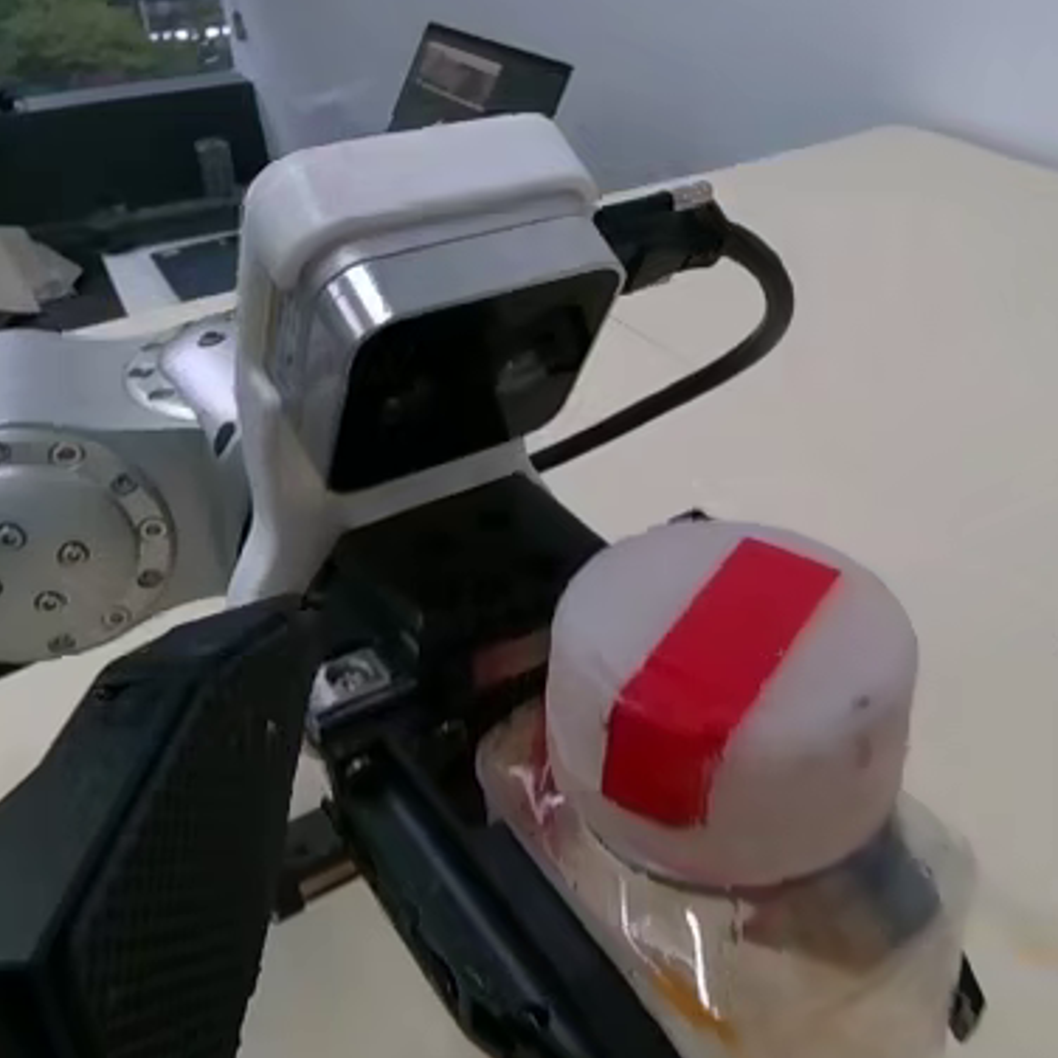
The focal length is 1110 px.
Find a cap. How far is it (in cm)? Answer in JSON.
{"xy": [730, 682], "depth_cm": 11.4}
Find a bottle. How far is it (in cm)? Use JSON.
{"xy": [699, 780], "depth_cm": 11.3}
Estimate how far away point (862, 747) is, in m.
0.116
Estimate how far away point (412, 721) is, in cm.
16.6
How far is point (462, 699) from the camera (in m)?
0.168
